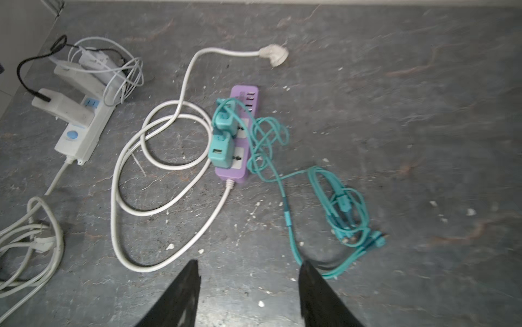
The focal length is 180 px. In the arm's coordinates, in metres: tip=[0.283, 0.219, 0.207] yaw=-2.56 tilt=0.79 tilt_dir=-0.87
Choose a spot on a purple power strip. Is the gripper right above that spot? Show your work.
Purple power strip: at (239, 90)
Going straight down, the gripper lands at: (263, 241)
Offset right in the picture ≈ -0.035 m
Offset up in the picture ≈ 0.237 m
Picture right, in the arm's axes = (cos(yaw), sin(yaw)) = (cos(-2.56), sin(-2.56)) = (-0.836, -0.549)
Picture up, in the arm's axes = (-sin(yaw), cos(yaw)) = (0.549, -0.836)
Move = offset right · picture right + offset up · picture up = -0.035 · (-0.836, -0.549) + 0.237 · (0.549, -0.836) = (0.159, -0.179) m
Target = tip + move = (0.283, 0.219) + (0.159, -0.179) = (0.442, 0.040) m
Length of the move = √(0.159² + (-0.179)²) = 0.239 m
Lined up (within 0.02 m)? 0.239 ≥ 0.02, so no
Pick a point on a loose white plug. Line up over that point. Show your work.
Loose white plug: at (273, 55)
Going straight down, the gripper lands at: (263, 241)
Offset right in the picture ≈ 0.029 m
Offset up in the picture ≈ 0.303 m
Picture right, in the arm's axes = (cos(yaw), sin(yaw)) = (cos(-2.56), sin(-2.56)) = (-0.836, -0.549)
Picture up, in the arm's axes = (-sin(yaw), cos(yaw)) = (0.549, -0.836)
Move = offset right · picture right + offset up · picture up = 0.029 · (-0.836, -0.549) + 0.303 · (0.549, -0.836) = (0.142, -0.269) m
Target = tip + move = (0.283, 0.219) + (0.142, -0.269) = (0.425, -0.050) m
Length of the move = √(0.142² + (-0.269)²) = 0.304 m
Lined up before the move (within 0.02 m)? 0.304 ≥ 0.02, so no
